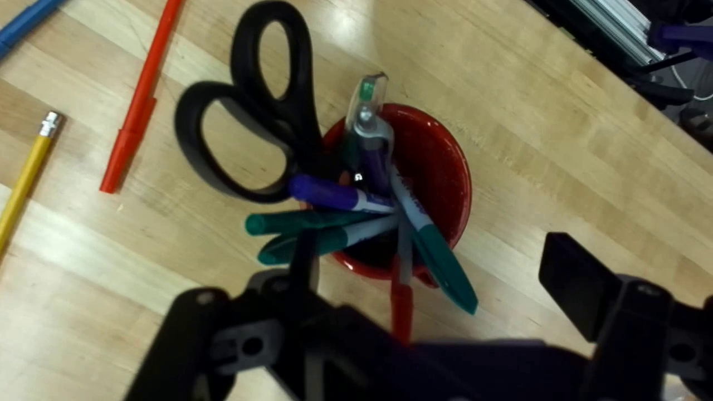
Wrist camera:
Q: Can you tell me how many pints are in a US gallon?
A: There are 8 US pints in a US gallon.
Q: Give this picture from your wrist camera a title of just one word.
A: Stationery
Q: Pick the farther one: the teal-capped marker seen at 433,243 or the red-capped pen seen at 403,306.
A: The teal-capped marker
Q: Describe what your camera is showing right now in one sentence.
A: A red cup filled with markers, pens and black-handled scissors sits on a light wooden surface, with a pencil and red and blue pens lying nearby and black gripper parts at the bottom edge.
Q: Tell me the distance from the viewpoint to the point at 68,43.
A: About 24.6 cm
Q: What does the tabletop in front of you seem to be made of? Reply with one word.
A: Wood
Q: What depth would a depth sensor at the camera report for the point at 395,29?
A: About 29.9 cm
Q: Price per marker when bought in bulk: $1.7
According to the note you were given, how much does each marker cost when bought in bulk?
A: Each marker costs $1.7 when bought in bulk.
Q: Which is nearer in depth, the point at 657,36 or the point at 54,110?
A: The point at 54,110
